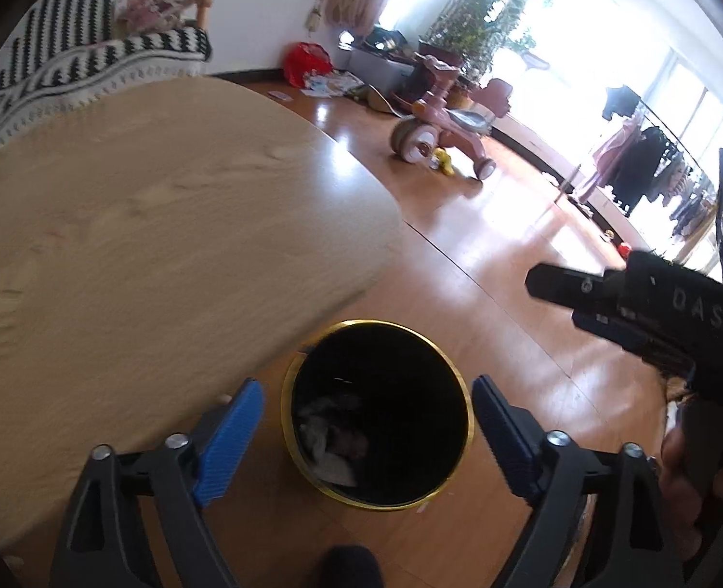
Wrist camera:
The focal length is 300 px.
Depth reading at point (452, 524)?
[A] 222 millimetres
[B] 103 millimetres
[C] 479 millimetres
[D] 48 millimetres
C
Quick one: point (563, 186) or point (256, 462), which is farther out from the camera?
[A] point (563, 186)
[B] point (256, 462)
A
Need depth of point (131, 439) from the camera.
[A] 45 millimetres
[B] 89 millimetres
B
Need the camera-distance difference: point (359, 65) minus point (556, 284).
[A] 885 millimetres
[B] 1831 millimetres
B
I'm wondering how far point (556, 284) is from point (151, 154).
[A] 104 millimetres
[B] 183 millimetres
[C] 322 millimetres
C
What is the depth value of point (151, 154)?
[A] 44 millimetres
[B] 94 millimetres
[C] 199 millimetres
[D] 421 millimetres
C
